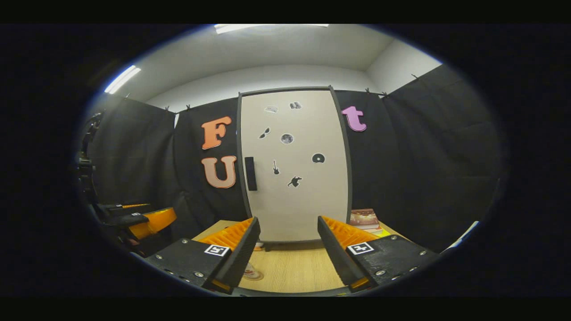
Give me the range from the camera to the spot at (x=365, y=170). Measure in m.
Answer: 0.78 m
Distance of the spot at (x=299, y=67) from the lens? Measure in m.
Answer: 1.20 m
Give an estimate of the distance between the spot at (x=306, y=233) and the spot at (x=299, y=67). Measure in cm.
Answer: 165 cm
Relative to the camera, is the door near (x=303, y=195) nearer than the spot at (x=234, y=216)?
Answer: Yes
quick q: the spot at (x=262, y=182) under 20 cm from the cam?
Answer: No
